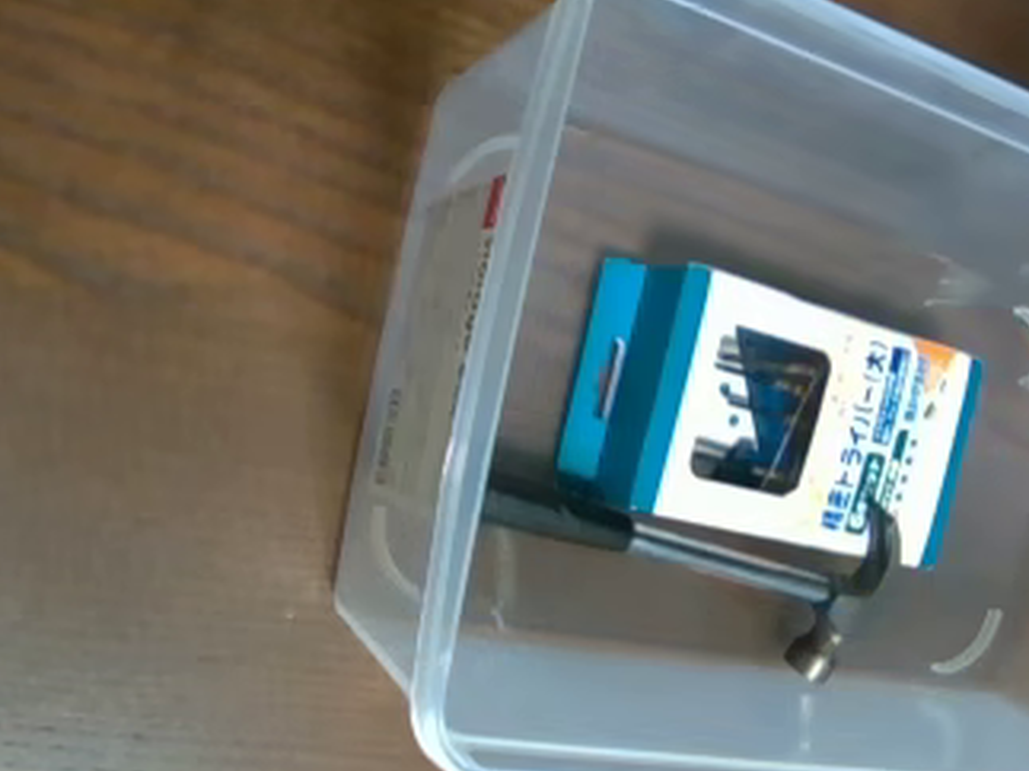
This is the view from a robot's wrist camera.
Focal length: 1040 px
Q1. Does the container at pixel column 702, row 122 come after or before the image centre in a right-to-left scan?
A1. Before.

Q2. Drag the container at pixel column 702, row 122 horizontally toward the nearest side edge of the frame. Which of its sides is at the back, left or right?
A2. Left.

